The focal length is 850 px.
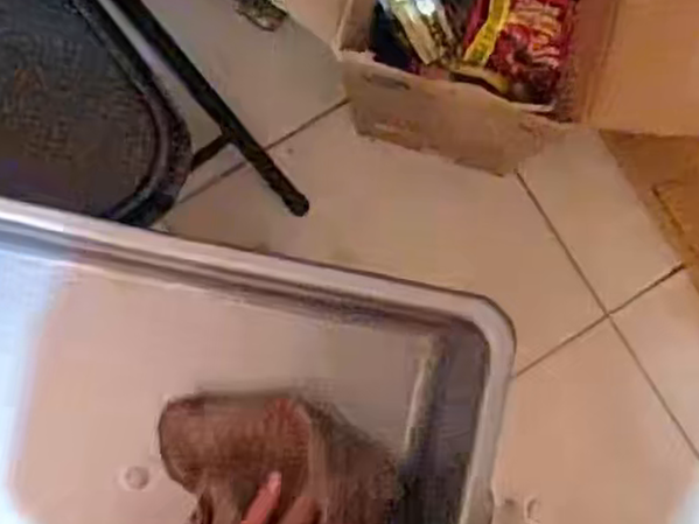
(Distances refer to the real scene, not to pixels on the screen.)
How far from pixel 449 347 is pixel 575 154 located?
2.100 ft

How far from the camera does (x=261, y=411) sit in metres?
0.54

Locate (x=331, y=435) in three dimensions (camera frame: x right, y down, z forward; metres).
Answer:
(-0.009, 0.107, 0.541)

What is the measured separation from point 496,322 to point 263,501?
0.19 metres

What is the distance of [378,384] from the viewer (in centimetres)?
55.7

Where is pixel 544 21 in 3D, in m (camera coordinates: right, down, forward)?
(0.184, -0.226, 0.771)

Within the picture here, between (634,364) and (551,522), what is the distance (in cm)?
23.3

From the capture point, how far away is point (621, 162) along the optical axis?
1.08 m

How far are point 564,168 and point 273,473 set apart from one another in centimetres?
71.3

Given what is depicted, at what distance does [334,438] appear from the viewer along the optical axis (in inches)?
21.29

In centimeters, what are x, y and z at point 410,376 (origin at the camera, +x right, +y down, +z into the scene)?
(4.1, 7.3, 55.5)

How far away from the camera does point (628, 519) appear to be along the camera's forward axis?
109.7 cm

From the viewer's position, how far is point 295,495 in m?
0.54

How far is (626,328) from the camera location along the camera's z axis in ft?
3.52

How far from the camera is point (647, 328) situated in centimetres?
106.1

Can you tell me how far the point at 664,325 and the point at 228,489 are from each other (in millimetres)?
705

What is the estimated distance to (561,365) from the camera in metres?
1.10
